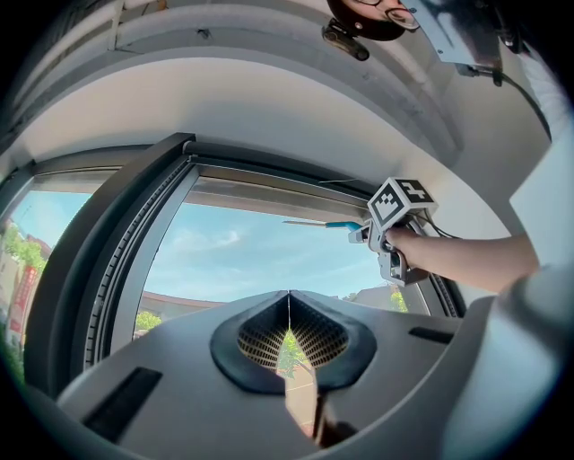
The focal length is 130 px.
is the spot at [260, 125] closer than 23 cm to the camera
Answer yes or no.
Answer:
no
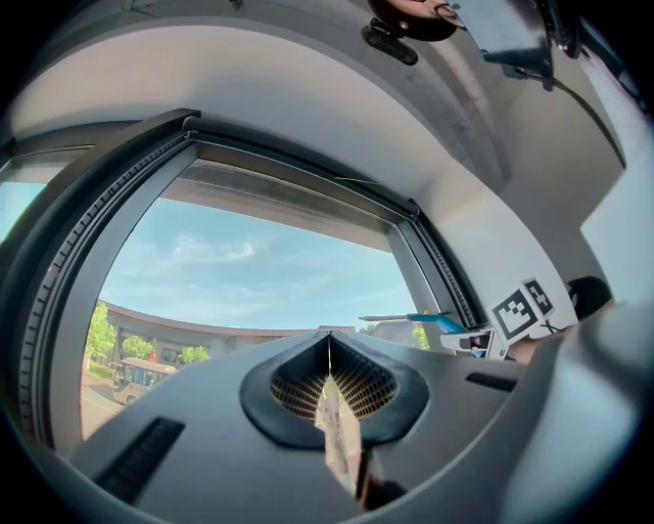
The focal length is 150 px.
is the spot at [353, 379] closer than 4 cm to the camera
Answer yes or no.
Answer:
no
